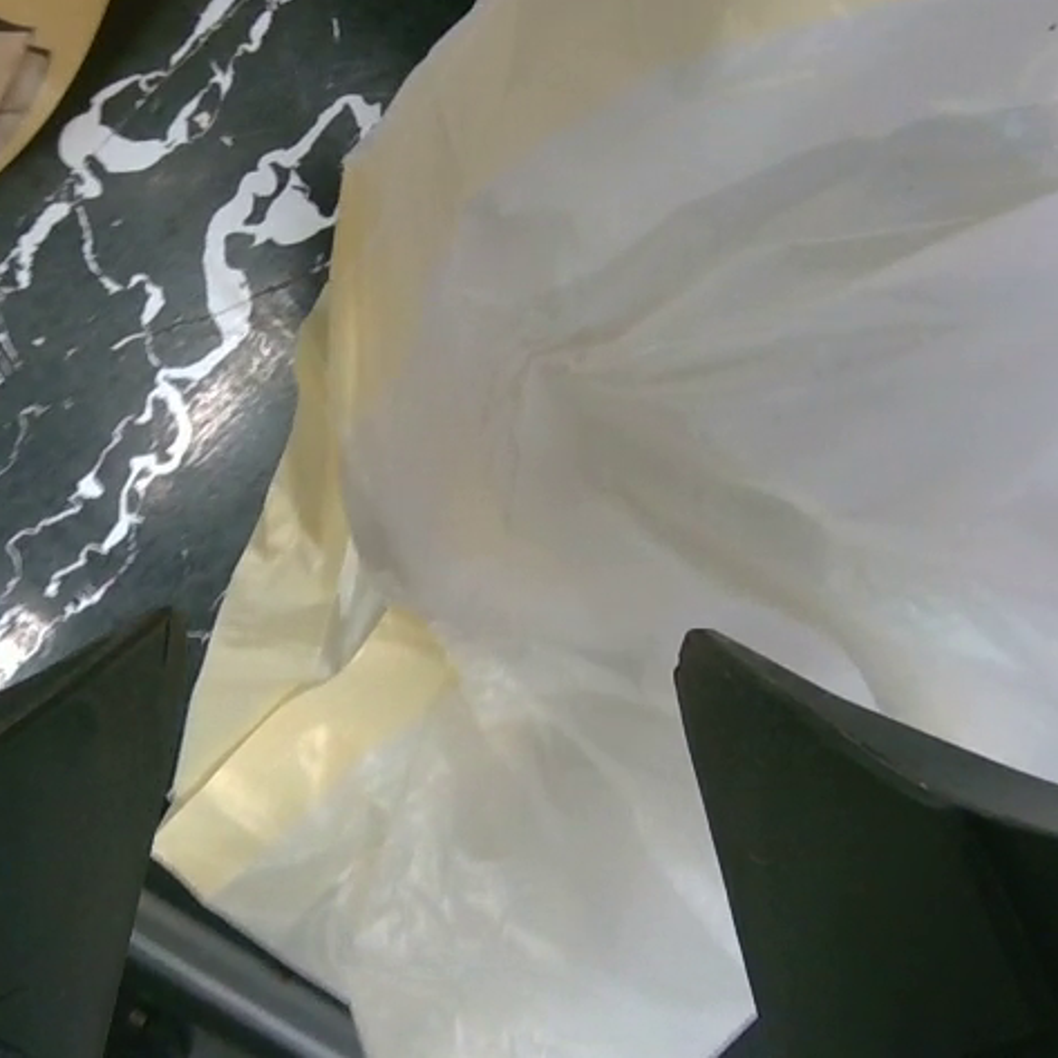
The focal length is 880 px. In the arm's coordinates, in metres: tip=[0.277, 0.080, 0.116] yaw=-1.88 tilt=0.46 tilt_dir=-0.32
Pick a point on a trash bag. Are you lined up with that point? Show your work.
Trash bag: at (723, 320)
Where the gripper would land: (423, 484)
Gap right in the picture: about 0.064 m
Gap up in the picture: about 0.043 m
Picture right, in the arm's axes = (cos(yaw), sin(yaw)) = (cos(-1.88), sin(-1.88)) = (-0.304, -0.953)
Picture up, in the arm's axes = (-sin(yaw), cos(yaw)) = (0.953, -0.304)
Move = gap right * picture right + gap up * picture up = 0.064 * (-0.304, -0.953) + 0.043 * (0.953, -0.304) = (0.022, -0.074) m
Goal = tip + move = (0.277, 0.080) + (0.022, -0.074) = (0.299, 0.006) m
Distance to move = sqrt(0.022^2 + (-0.074)^2) = 0.077 m
Lined up (within 0.02 m)? 0.077 >= 0.02, so no
